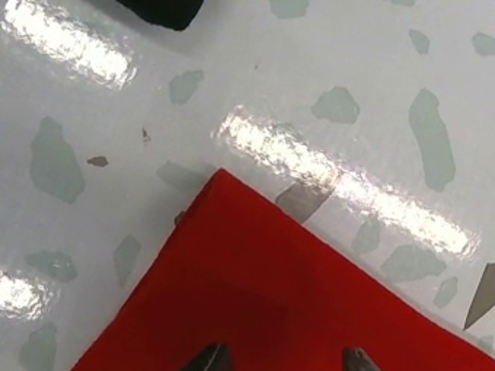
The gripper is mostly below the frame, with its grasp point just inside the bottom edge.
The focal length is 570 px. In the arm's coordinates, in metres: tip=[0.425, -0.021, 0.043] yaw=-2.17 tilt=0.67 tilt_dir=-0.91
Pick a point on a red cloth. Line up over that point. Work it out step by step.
Red cloth: at (240, 277)
Where the gripper would land: (266, 323)
Error right in the image ~ -0.007 m
Error up in the image ~ 0.014 m
Image right, in the arm's axes = (cos(yaw), sin(yaw)) = (cos(-2.17), sin(-2.17)) = (-0.564, -0.826)
Image up, in the arm's axes = (-sin(yaw), cos(yaw)) = (0.826, -0.564)
Move = error right * image right + error up * image up = -0.007 * (-0.564, -0.826) + 0.014 * (0.826, -0.564) = (0.016, -0.002) m
New position = tip + move = (0.425, -0.021) + (0.016, -0.002) = (0.441, -0.023) m
Length of the move = sqrt(0.016**2 + (-0.002)**2) = 0.016 m
Lined up before moving (within 0.02 m)? 0.016 < 0.02, so yes
